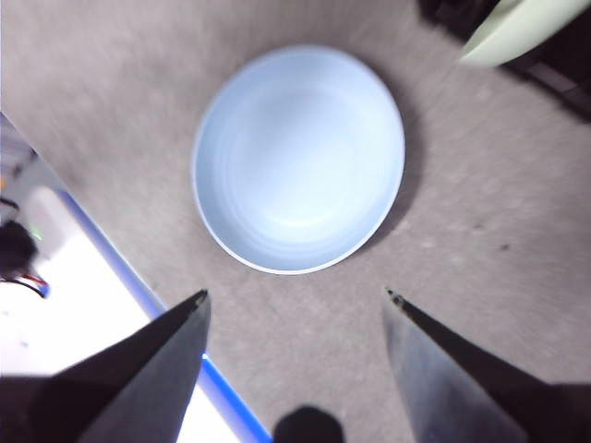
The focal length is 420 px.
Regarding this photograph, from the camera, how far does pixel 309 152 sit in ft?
1.246

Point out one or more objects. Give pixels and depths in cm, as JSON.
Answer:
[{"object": "blue plate", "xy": [297, 157], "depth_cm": 38.3}, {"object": "blue strip", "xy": [139, 287], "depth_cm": 43.9}]

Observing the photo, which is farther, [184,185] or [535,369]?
[184,185]

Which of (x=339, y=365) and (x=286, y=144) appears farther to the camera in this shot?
(x=286, y=144)

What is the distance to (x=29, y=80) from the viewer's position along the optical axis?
0.523 metres

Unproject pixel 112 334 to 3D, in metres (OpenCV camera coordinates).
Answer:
(-0.202, 0.121, 0.443)

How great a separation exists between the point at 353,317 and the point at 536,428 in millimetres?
291

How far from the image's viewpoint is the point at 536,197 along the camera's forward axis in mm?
310

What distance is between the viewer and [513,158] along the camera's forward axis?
1.045 feet

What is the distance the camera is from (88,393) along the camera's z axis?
0.067m

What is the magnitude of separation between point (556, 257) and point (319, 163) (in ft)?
0.655

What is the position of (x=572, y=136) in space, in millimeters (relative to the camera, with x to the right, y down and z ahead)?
(197, -62, 306)

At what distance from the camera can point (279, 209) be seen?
386mm

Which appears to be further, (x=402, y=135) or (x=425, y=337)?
(x=402, y=135)

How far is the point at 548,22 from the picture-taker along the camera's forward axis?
0.210 metres

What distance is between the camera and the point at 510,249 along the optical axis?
0.313m

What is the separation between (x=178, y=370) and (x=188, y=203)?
335 millimetres

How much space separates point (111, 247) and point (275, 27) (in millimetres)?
289
